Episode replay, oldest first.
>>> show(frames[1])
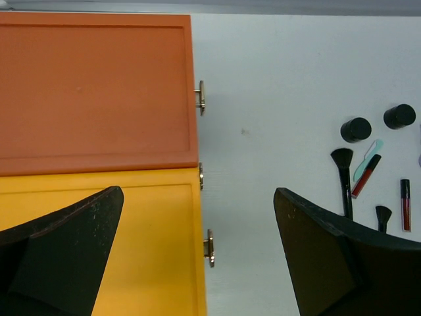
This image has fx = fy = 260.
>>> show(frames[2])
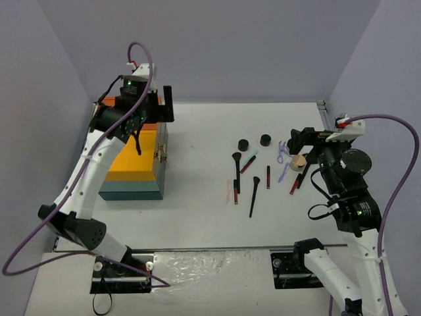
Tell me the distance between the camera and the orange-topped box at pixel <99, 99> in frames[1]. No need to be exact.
256mm from the camera.
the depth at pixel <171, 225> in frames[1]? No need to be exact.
About 243mm.
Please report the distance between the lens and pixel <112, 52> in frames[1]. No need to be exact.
About 265mm.
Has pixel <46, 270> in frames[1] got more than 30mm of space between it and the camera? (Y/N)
Y
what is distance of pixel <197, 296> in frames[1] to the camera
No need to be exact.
233mm.
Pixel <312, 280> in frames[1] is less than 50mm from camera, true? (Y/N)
N
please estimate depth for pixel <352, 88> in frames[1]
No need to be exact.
548mm or so.
